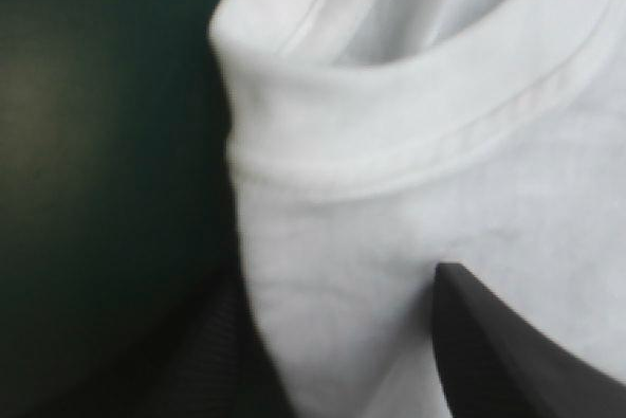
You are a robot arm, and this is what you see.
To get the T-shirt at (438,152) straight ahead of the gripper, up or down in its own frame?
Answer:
up
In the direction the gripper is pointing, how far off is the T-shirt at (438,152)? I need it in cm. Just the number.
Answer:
0.9
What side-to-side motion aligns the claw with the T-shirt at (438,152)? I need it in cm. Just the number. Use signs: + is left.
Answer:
-2.2
